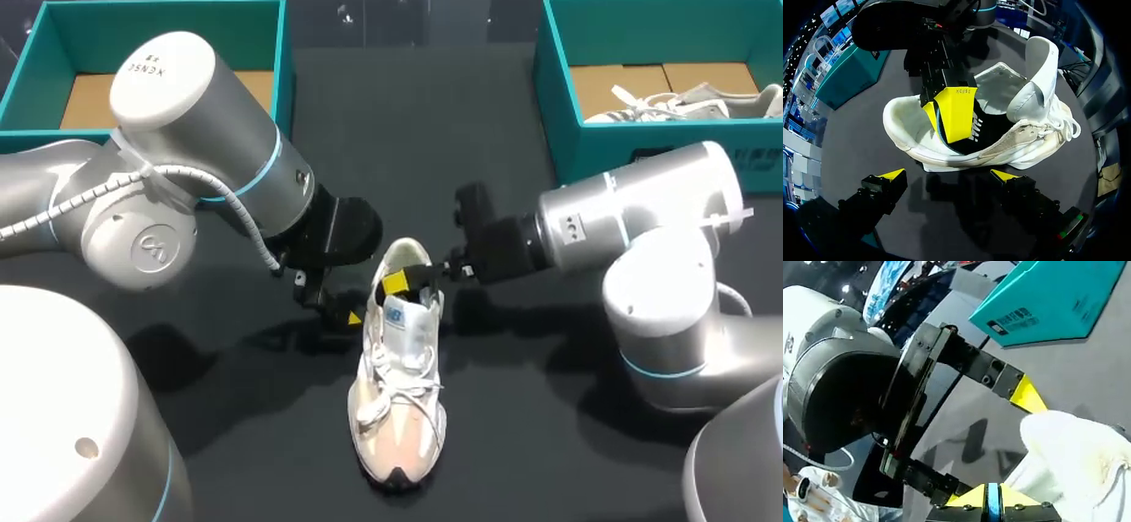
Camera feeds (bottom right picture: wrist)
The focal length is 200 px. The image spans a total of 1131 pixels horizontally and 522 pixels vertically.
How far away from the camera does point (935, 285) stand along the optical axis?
8.008 ft

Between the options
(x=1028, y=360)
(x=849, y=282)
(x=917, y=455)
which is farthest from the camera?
(x=849, y=282)

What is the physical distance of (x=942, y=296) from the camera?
250.1 centimetres

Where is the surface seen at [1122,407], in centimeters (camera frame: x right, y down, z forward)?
(15.9, 1.1, 14.2)

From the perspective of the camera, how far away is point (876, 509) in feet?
3.36

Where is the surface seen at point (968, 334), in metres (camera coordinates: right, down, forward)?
(0.137, -0.734, 2.480)

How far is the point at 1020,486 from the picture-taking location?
0.11m

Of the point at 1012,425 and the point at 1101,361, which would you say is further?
the point at 1012,425

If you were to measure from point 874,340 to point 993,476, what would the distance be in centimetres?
23.5

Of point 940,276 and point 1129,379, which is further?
point 940,276

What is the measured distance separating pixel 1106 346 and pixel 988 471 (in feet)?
0.83

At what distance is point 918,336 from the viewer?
5.06 inches

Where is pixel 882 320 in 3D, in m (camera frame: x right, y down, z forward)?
(-1.016, -0.948, 2.398)

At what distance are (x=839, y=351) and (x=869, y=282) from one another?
688.2 centimetres

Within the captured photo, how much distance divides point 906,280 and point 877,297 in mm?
1055

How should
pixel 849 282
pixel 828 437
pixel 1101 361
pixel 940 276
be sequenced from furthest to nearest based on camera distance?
pixel 849 282, pixel 940 276, pixel 1101 361, pixel 828 437

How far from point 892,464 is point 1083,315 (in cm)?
32.4

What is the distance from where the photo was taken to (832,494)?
0.97 m

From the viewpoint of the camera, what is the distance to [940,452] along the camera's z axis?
1.750ft

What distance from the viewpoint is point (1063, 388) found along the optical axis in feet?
0.80

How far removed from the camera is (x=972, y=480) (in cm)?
30.6

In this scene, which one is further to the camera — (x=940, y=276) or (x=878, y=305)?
(x=878, y=305)

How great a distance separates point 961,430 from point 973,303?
2.31 meters
